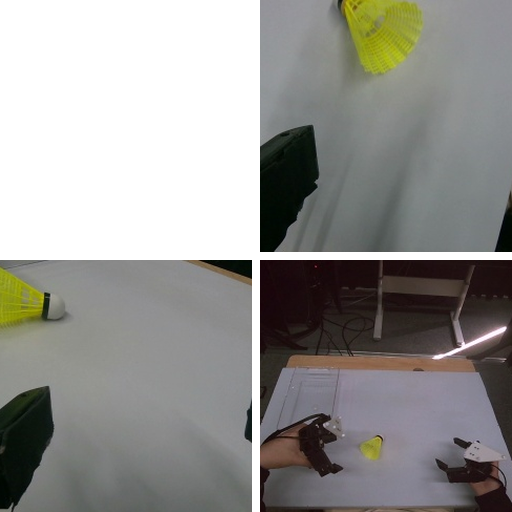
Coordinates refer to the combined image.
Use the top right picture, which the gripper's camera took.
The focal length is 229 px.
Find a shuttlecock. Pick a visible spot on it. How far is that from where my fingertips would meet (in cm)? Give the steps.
Where the fingertips would meet: pixel (428, 130), depth ≈ 11.2 cm
Shuttlecock: pixel (382, 34), depth ≈ 21.1 cm
Forward = object depth − fingertip depth = 21.1 − 11.2 = 9.9 cm
Right of the fingertips ≈ -3.4 cm
Down from the fingertips ≈ -8.7 cm
Distance = √(forward² + right² + down²) = √(9.9² + (-3.4)² + (-8.7)²) = 13.6 cm
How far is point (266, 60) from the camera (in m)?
0.208
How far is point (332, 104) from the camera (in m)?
0.208
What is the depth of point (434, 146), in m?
0.211
